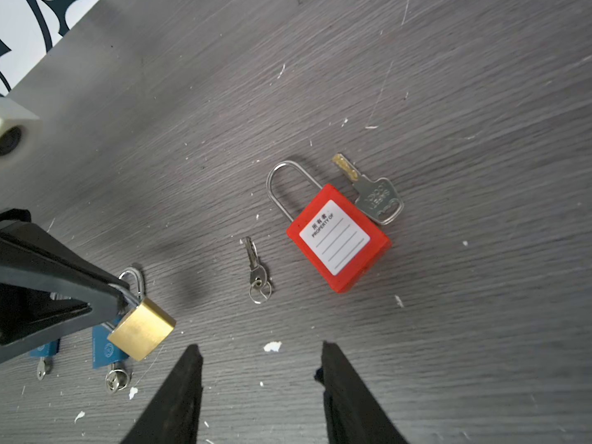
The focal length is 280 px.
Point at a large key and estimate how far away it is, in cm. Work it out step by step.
Pixel: (377, 200)
Opposite edges: (332, 158), (398, 215)
Span in pixels = √((398 - 332)² + (215 - 158)²) = 87 px
Actual span ≈ 5.3 cm
Distance from the camera = focal length · actual span / span in pixels = 280 · 5.3 / 87 = 17.1 cm
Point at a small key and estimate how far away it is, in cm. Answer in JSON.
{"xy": [254, 270], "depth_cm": 19.4}
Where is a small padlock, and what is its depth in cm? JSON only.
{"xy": [141, 329], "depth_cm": 17.9}
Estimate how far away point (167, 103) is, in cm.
29.3
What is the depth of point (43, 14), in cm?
49.3
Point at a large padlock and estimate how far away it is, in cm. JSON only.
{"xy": [338, 240], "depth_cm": 15.2}
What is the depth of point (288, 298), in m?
0.179
